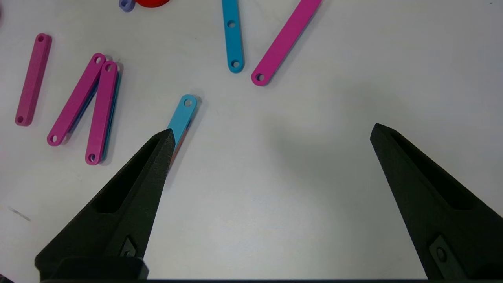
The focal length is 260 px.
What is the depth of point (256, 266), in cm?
26.7
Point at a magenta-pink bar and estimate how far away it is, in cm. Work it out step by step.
Location: (70, 111)
Endpoints: (51, 145), (102, 54)
Size in pixels = √((102 − 51)² + (145 − 54)²) = 104 px
Real size ≈ 12.9 cm
Distance = focal length × real size ÷ size in pixels = 260 × 12.9 ÷ 104 = 32.2 cm
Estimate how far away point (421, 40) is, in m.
0.272
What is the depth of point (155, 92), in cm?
31.3
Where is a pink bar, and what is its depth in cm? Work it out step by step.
Location: (35, 72)
Endpoints: (22, 125), (45, 34)
Size in pixels = √((45 − 22)² + (125 − 34)²) = 94 px
Real size ≈ 12.6 cm
Distance = focal length × real size ÷ size in pixels = 260 × 12.6 ÷ 94 = 34.9 cm
